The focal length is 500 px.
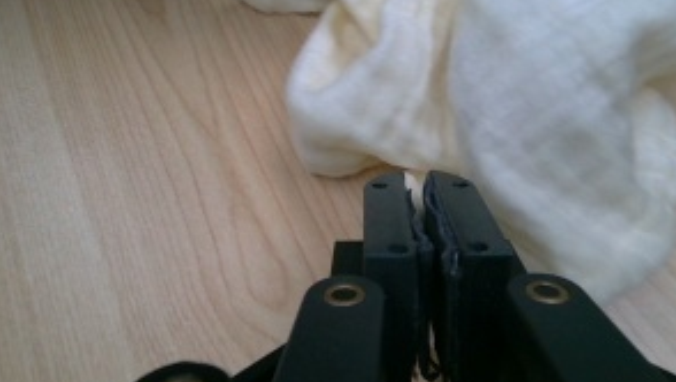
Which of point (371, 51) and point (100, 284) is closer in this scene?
point (371, 51)

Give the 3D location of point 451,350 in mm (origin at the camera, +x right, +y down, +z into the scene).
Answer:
(17, 24, 74)

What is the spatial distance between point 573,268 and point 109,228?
0.11 m

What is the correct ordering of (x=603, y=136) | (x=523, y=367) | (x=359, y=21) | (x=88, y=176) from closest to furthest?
(x=523, y=367) < (x=603, y=136) < (x=359, y=21) < (x=88, y=176)

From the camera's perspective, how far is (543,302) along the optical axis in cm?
6.3

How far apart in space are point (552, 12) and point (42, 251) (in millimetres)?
131

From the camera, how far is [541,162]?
3.47 inches

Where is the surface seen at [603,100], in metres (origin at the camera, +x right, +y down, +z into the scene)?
(0.048, -0.016, 0.086)

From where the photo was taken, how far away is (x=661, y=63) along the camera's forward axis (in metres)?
0.10

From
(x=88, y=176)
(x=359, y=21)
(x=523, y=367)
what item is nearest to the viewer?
(x=523, y=367)

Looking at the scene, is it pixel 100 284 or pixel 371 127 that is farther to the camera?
pixel 100 284

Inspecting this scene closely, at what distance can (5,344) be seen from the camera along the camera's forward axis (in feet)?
0.40

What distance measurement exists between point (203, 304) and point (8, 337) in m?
0.04

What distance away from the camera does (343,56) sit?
121 millimetres

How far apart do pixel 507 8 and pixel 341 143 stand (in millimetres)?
43

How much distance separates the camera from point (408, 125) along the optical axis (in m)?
0.10

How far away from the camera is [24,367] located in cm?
11.9

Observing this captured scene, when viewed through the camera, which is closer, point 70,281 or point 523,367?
point 523,367

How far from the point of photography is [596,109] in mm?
86

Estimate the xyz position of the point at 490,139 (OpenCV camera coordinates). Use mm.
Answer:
(28, -10, 90)

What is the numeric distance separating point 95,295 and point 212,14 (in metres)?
0.09

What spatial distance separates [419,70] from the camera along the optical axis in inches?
3.99
